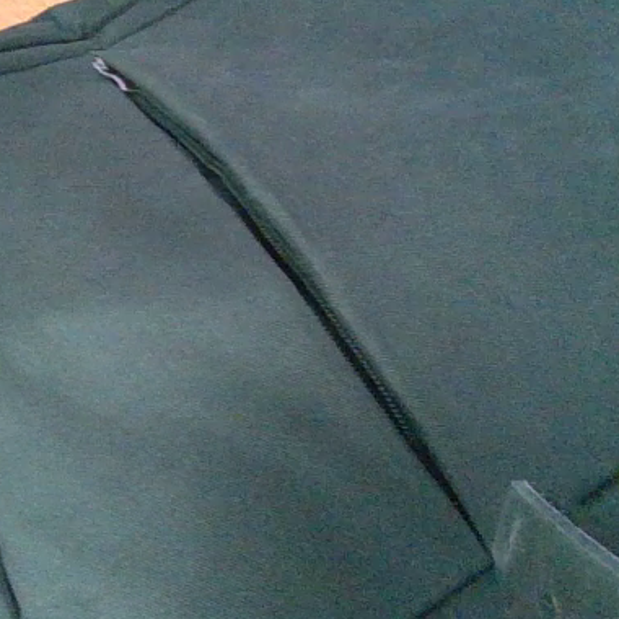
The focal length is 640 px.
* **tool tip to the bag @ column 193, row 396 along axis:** 3 in
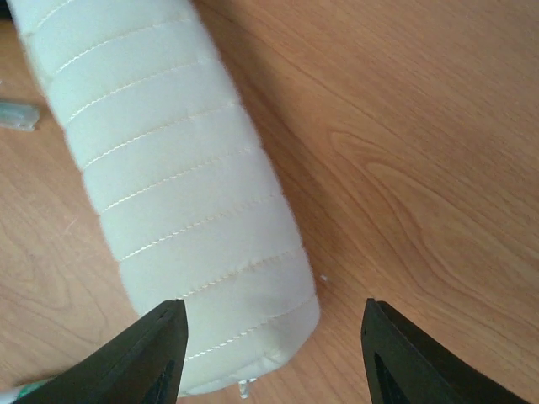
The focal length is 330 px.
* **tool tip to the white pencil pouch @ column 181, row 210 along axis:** 2 in
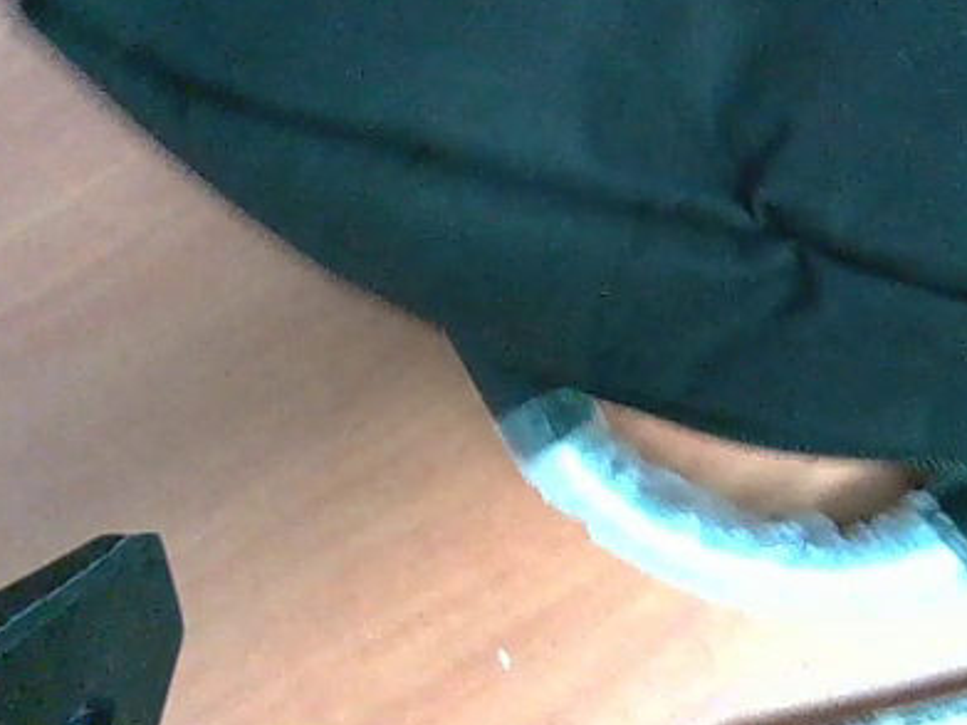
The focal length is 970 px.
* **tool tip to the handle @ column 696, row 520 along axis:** 4 in
